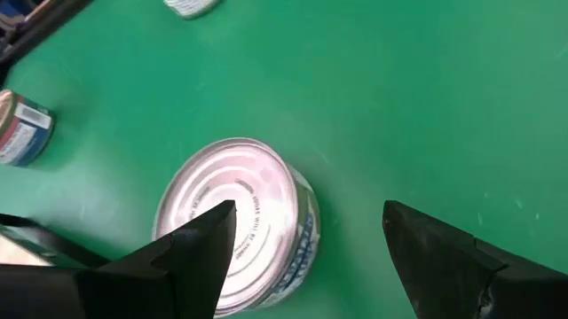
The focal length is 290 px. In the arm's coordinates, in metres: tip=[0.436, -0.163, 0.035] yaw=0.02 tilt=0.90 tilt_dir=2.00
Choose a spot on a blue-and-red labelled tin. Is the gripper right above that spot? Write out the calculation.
Blue-and-red labelled tin: pixel (27, 120)
Where the gripper would land: (345, 232)
Error right in the picture ≈ -0.338 m
Error up in the picture ≈ 0.152 m
Picture right, in the arm's axes = (cos(yaw), sin(yaw)) = (cos(0.02), sin(0.02)) = (1.000, 0.020)
Picture up, in the arm's axes = (-sin(yaw), cos(yaw)) = (-0.020, 1.000)
Move = error right * picture right + error up * picture up = -0.338 * (1.000, 0.020) + 0.152 * (-0.020, 1.000) = (-0.341, 0.145) m
Target = tip + move = (0.436, -0.163) + (-0.341, 0.145) = (0.095, -0.018) m
Length of the move = sqrt((-0.341)^2 + 0.145^2) = 0.371 m
Lined up (within 0.02 m)? 0.371 >= 0.02, so no
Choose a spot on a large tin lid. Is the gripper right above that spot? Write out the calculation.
Large tin lid: pixel (235, 171)
Where the gripper would land: (345, 232)
Error right in the picture ≈ -0.043 m
Error up in the picture ≈ 0.029 m
Picture right, in the arm's axes = (cos(yaw), sin(yaw)) = (cos(0.02), sin(0.02)) = (1.000, 0.020)
Picture up, in the arm's axes = (-sin(yaw), cos(yaw)) = (-0.020, 1.000)
Move = error right * picture right + error up * picture up = -0.043 * (1.000, 0.020) + 0.029 * (-0.020, 1.000) = (-0.044, 0.028) m
Target = tip + move = (0.436, -0.163) + (-0.044, 0.028) = (0.392, -0.135) m
Length of the move = sqrt((-0.044)^2 + 0.028^2) = 0.052 m
Lined up (within 0.02 m)? 0.052 >= 0.02, so no
